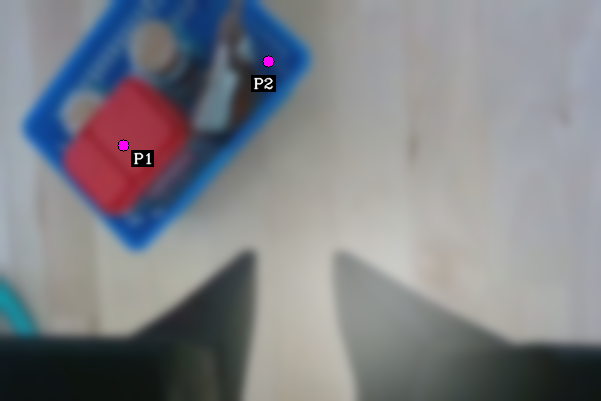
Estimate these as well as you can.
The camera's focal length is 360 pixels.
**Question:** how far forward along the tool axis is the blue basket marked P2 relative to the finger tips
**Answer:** 15.3 cm

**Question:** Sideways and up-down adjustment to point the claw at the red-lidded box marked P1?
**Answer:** 8.0 cm left; 2.1 cm up

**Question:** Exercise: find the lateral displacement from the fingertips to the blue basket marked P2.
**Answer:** 0.5 cm left

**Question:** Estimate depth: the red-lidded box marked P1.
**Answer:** 18.3 cm

